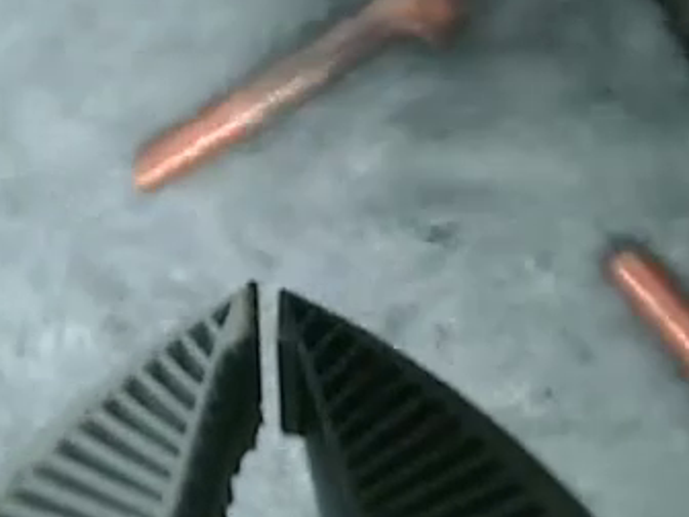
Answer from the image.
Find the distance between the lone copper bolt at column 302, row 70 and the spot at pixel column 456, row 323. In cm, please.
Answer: approx 5.9 centimetres
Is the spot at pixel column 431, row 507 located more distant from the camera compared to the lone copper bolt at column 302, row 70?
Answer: No.
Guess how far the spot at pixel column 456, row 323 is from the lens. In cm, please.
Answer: Around 18.6 centimetres.
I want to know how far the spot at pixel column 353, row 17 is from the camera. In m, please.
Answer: I'd say 0.177 metres.
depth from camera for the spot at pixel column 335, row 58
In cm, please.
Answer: Roughly 17.9 centimetres from the viewpoint.
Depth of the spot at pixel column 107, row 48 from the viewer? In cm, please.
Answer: That's 19.0 centimetres.
